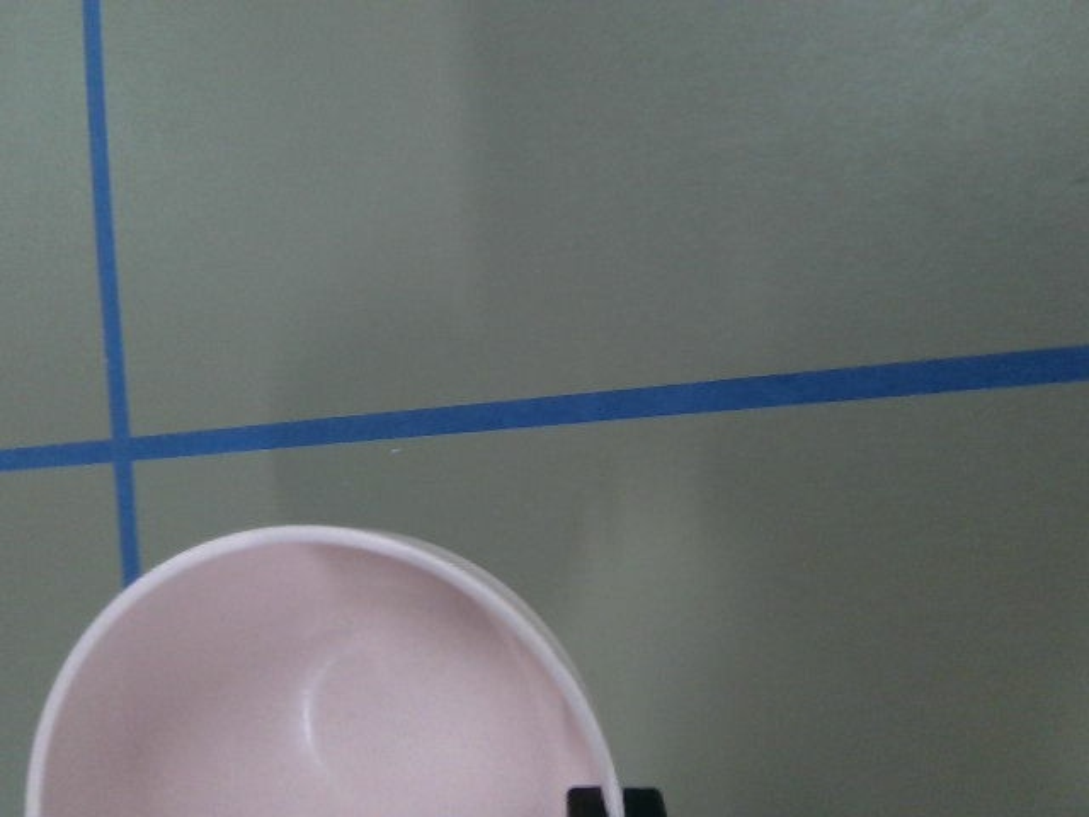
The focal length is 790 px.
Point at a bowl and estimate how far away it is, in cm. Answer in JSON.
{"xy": [325, 698], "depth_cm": 20.3}
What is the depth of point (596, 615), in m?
0.27
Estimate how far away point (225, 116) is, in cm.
31.8
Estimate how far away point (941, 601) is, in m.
0.23
